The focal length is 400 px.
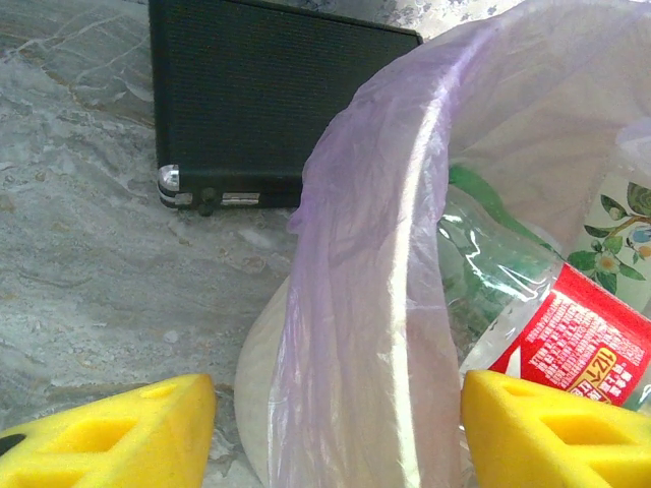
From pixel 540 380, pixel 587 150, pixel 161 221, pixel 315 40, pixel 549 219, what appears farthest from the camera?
pixel 315 40

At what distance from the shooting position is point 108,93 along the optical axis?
1.217 ft

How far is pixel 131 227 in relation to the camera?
34.1 centimetres

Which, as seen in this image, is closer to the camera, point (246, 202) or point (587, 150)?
point (587, 150)

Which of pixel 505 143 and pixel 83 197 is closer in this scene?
pixel 505 143

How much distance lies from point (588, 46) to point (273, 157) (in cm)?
23.9

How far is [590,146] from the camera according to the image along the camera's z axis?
0.200 metres

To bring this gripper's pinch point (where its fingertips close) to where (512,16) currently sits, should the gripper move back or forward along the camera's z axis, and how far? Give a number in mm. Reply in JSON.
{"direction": "forward", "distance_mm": 24}

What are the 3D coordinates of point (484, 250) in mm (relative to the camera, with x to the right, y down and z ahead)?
(51, 2, 132)

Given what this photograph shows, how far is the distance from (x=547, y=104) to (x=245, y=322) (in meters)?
0.277

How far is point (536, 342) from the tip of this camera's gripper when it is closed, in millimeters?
64

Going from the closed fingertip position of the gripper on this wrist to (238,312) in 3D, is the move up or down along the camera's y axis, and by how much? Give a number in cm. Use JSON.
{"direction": "down", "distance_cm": 2.5}

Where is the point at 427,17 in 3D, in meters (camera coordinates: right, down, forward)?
(0.125, -0.292, 0.508)

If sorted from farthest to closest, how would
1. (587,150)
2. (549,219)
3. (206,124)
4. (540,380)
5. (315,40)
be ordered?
1. (315,40)
2. (206,124)
3. (549,219)
4. (587,150)
5. (540,380)

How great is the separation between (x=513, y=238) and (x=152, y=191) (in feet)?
1.041

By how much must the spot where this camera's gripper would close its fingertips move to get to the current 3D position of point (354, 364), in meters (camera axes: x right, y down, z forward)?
(0.003, -0.013, -0.018)

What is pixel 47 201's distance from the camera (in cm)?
32.3

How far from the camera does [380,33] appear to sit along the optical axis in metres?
0.441

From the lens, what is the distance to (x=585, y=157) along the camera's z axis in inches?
8.04

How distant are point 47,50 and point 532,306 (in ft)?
1.472

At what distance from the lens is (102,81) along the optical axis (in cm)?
37.3

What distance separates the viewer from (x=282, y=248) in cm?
38.5

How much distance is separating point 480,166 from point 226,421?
10.61 inches

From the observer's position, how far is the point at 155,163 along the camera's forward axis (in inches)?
14.43

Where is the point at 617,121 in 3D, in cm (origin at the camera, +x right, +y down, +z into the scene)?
(13.7, -5.9, 18.7)

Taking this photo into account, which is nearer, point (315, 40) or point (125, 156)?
point (125, 156)

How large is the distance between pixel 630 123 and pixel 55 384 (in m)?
0.390
